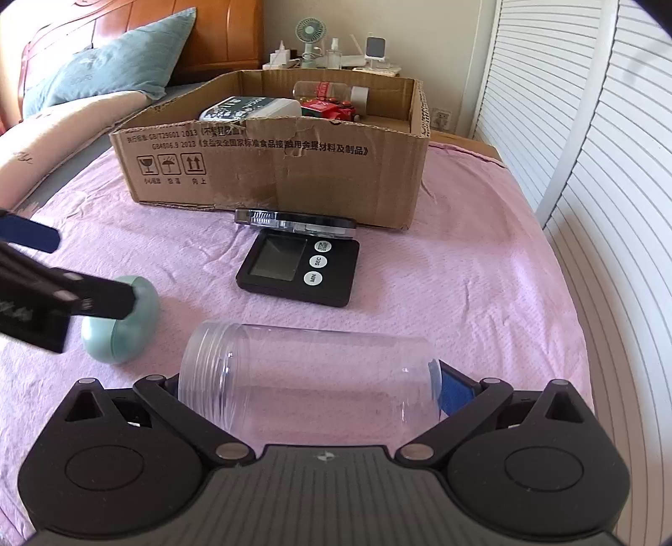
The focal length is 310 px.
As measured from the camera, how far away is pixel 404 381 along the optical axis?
0.364 feet

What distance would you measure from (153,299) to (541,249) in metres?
0.291

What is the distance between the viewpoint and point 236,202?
0.758 ft

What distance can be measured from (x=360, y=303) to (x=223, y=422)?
0.357 ft

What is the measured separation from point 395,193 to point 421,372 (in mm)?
127

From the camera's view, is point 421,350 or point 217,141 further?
point 217,141

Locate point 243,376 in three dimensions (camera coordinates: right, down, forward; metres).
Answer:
(-0.028, 0.030, 0.102)

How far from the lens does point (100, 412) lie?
0.062m

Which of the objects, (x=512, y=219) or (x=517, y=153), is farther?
(x=517, y=153)

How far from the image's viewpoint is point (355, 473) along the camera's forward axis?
0.050 meters

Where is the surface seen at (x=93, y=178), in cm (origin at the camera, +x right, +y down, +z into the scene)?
(-29.6, -14.1, 30.1)

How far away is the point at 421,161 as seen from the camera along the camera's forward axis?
176mm

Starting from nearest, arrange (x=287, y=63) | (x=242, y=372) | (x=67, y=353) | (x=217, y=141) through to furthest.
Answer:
1. (x=242, y=372)
2. (x=67, y=353)
3. (x=217, y=141)
4. (x=287, y=63)

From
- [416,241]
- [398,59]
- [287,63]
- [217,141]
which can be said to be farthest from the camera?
[398,59]

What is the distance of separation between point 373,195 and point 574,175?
0.463m

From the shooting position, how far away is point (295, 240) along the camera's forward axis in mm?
207

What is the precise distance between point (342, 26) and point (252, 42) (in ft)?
1.168

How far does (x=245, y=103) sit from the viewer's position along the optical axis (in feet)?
0.847

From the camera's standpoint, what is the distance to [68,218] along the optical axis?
0.243 metres

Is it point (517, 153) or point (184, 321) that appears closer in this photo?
point (184, 321)

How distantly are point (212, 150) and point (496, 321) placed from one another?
224mm

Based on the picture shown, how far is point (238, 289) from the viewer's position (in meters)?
0.189

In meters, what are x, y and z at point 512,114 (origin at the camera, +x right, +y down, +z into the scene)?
(0.558, -0.519, 0.704)
